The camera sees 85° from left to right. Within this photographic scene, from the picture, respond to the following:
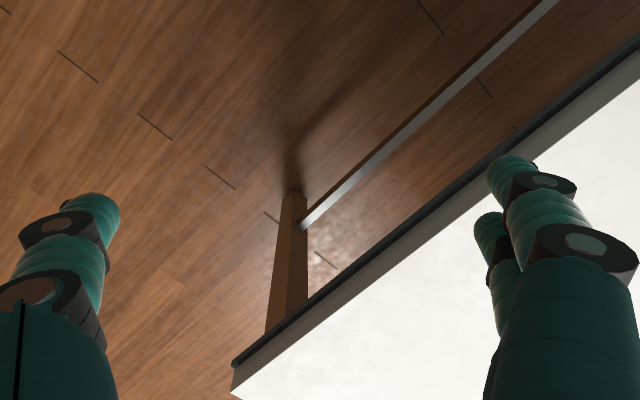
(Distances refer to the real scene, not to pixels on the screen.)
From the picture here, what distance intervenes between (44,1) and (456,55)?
126.7cm

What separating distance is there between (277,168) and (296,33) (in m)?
0.460

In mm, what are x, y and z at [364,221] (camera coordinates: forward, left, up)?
(1409, -180, -87)

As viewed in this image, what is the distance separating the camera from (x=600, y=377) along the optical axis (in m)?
0.044

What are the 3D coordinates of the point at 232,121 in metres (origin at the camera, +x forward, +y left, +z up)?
(1.205, 0.303, 0.272)

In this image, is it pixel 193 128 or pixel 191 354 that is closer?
pixel 193 128

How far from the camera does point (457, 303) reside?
22.16 inches

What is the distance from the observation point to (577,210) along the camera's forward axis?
0.282 feet

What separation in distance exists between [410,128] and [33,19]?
1.168 metres

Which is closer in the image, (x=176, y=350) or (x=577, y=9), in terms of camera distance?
(x=577, y=9)

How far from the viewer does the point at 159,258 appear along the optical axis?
1456 millimetres

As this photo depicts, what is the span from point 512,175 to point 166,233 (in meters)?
1.467

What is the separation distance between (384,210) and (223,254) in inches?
27.25

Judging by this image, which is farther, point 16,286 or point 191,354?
point 191,354

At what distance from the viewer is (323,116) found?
120.8cm

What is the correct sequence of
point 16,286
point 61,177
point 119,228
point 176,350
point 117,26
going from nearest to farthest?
point 16,286 → point 117,26 → point 61,177 → point 119,228 → point 176,350

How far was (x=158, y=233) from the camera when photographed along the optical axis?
1400 mm

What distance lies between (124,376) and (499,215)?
7.103 feet

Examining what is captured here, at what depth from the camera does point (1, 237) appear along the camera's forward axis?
1.383m

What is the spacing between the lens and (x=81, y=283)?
78 millimetres

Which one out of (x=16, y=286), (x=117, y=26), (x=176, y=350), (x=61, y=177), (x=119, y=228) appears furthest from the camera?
(x=176, y=350)

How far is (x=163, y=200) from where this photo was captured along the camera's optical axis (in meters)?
1.334

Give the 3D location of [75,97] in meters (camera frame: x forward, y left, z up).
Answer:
(1.150, 0.809, 0.339)
